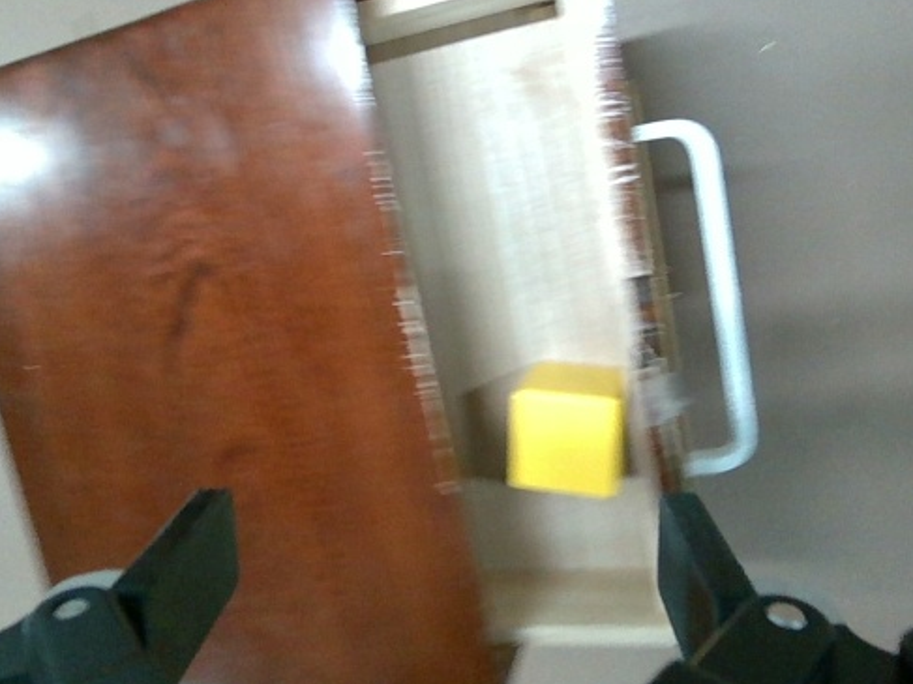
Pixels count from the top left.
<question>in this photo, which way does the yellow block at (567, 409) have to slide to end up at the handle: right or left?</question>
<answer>right</answer>
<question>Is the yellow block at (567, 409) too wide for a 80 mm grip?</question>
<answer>no</answer>
